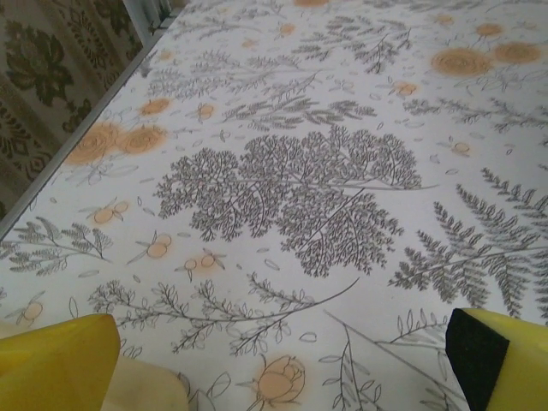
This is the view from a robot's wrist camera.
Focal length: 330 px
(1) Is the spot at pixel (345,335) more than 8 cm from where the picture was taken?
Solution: Yes
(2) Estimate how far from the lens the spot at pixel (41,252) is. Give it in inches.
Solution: Somewhere near 7.4 in.
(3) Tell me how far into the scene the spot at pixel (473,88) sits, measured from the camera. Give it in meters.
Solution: Looks like 0.225 m.
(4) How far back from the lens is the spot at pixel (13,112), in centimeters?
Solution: The depth is 28.3 cm.
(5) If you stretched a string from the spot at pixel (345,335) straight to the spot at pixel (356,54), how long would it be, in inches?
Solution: They're about 8.8 in apart.
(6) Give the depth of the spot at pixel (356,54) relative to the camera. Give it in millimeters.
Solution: Somewhere near 271 mm.
